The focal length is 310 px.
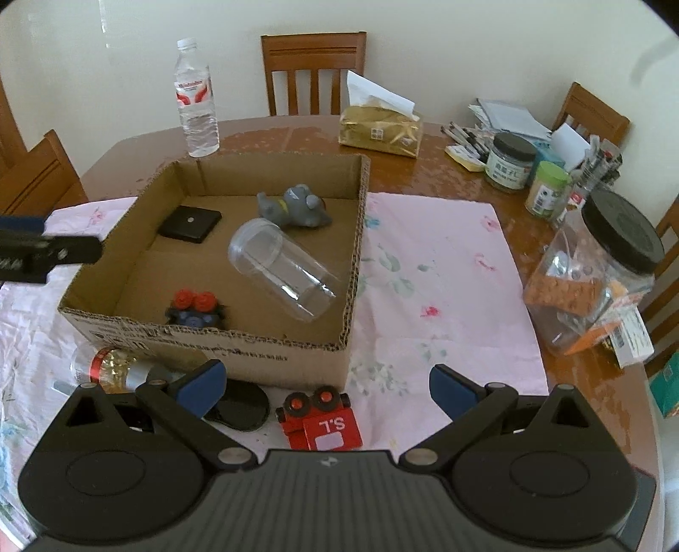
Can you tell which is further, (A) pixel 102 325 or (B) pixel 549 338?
(B) pixel 549 338

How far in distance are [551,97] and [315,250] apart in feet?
4.66

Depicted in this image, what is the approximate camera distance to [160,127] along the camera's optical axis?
1170 mm

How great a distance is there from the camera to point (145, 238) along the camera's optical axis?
0.32 meters

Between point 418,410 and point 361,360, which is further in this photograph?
point 361,360

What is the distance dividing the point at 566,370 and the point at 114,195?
682mm

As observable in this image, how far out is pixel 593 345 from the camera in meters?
0.24

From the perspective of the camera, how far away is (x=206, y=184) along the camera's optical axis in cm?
37.6

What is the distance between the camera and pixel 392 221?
0.36 m

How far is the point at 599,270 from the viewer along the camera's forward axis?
7.38 inches

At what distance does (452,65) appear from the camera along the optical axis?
0.93 m

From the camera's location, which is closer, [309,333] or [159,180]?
[309,333]

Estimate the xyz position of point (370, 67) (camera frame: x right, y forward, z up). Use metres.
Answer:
(0.161, 0.986, 0.860)

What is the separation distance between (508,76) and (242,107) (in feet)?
3.69

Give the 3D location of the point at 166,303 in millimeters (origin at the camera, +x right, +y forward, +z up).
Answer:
(-159, 281, -12)

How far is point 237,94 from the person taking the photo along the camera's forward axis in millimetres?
1079

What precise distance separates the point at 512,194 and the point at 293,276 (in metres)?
0.38
